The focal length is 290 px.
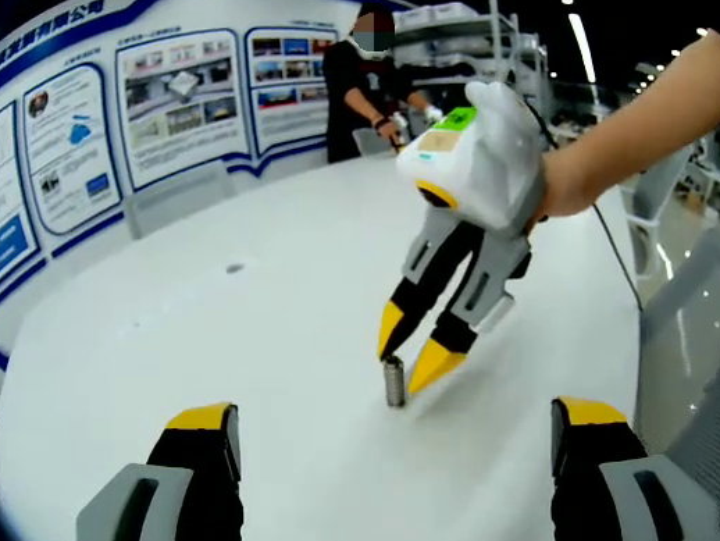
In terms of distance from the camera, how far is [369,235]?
1.813 ft

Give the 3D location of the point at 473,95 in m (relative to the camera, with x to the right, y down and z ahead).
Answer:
(0.057, -0.092, 0.126)

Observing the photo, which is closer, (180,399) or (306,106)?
(180,399)

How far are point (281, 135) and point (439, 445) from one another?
2475 mm

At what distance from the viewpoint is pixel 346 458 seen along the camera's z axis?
0.201 m

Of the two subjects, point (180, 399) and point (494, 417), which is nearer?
point (494, 417)

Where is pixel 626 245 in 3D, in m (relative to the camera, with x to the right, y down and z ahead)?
(0.526, -0.050, 0.407)

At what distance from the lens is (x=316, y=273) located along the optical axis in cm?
45.5

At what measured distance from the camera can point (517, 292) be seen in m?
0.348

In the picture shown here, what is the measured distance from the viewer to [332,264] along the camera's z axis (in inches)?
18.60

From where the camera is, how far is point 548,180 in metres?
0.157

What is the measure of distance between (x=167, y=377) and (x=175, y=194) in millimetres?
825

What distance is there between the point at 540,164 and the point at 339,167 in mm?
1152

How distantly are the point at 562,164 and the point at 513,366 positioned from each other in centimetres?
19.4

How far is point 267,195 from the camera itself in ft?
3.101

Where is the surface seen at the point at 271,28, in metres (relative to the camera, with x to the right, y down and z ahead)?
(-0.778, -1.936, 1.708)

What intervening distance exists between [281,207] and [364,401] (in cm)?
65.1

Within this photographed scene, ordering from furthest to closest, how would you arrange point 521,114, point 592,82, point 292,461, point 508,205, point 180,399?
point 592,82, point 180,399, point 292,461, point 508,205, point 521,114

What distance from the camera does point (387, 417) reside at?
0.230 metres

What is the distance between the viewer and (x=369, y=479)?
18.3cm

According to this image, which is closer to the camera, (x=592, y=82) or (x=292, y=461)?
(x=292, y=461)

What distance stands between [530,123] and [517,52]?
2.950m

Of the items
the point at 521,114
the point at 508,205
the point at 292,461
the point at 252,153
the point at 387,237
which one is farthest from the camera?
the point at 252,153
